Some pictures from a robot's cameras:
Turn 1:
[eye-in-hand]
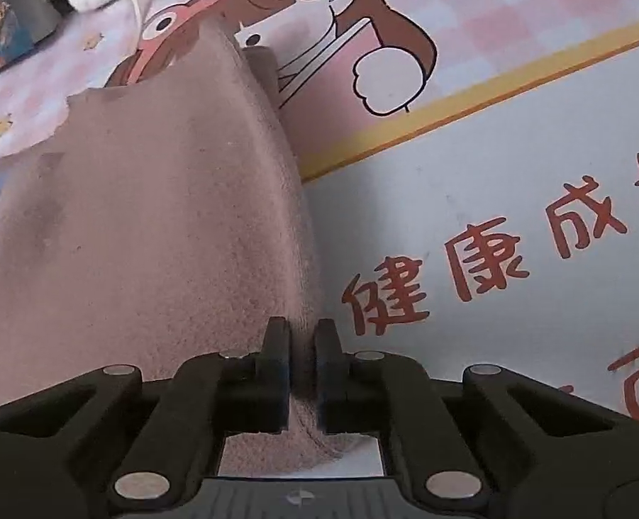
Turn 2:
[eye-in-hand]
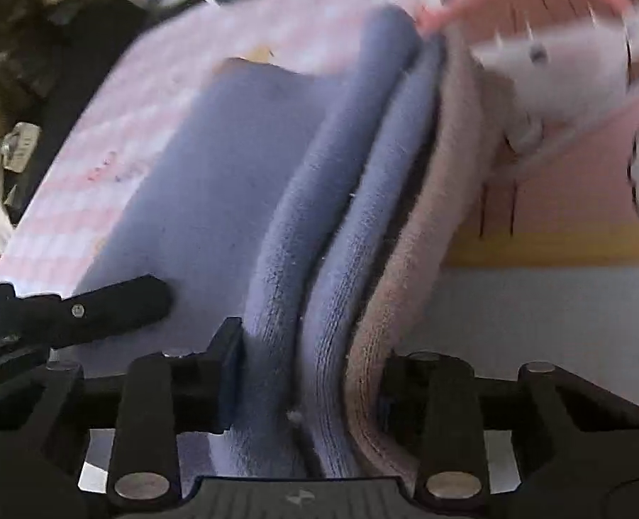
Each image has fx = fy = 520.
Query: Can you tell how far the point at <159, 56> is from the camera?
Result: 56.8 centimeters.
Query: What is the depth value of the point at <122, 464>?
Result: 6.3 centimeters.
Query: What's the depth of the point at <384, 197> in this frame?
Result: 13.2 centimeters.
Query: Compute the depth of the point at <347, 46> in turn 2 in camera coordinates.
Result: 34.3 centimeters.
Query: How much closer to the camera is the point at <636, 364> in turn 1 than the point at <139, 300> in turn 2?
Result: 5.1 centimeters.
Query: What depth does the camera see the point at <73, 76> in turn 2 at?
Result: 62.3 centimeters.
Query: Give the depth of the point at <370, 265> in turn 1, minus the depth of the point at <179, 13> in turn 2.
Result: -46.1 centimeters.
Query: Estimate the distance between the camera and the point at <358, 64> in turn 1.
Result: 24.0 centimeters.
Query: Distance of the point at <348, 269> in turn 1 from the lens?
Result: 19.0 centimeters.
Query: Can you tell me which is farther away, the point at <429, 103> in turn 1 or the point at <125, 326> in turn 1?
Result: The point at <429, 103> in turn 1.
